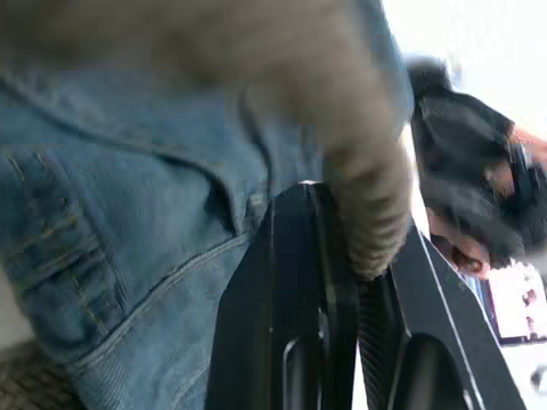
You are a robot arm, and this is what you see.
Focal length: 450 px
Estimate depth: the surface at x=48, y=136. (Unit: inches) About 5.8 in
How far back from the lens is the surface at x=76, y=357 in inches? About 5.5 in
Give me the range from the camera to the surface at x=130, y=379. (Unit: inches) About 5.9 in
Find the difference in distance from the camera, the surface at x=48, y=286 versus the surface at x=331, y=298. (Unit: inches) About 3.1 in
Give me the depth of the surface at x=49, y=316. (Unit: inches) About 5.5 in
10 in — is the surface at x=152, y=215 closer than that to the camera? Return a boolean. True
